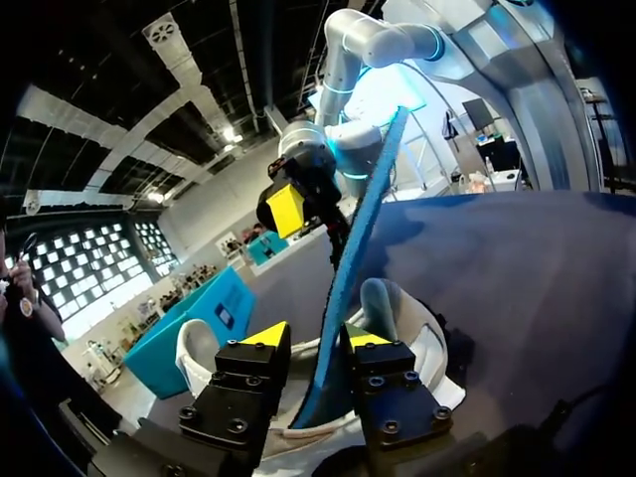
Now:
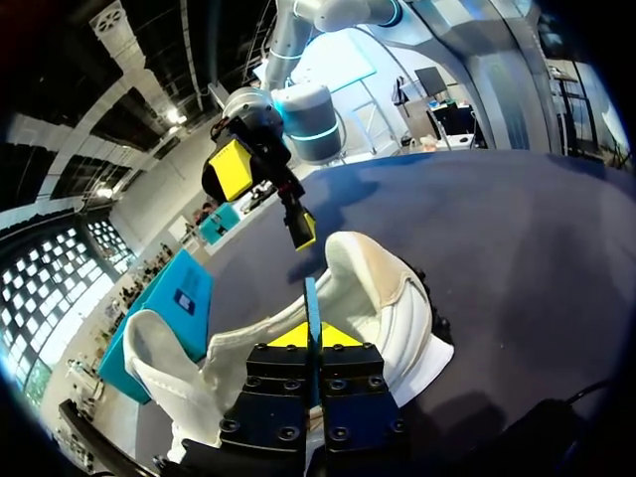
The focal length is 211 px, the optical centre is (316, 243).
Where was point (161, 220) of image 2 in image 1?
[210, 232]
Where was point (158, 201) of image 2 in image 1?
[209, 214]
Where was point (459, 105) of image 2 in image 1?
[506, 139]
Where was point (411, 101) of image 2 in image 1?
[461, 135]
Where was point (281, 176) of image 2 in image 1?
[331, 216]
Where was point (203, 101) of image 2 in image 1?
[259, 123]
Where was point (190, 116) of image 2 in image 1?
[246, 136]
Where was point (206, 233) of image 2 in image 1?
[253, 252]
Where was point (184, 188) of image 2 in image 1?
[236, 206]
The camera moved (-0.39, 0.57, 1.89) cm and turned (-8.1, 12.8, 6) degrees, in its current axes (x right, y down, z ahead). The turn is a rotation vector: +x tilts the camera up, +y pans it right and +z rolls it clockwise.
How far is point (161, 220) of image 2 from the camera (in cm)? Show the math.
Same point in image 1: (210, 232)
Lens distortion: too large to triangulate
Depth by eye ≈ 573.9 cm
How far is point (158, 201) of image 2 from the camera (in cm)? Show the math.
Same point in image 1: (209, 214)
Lens distortion: too large to triangulate
Depth by eye ≈ 556.0 cm
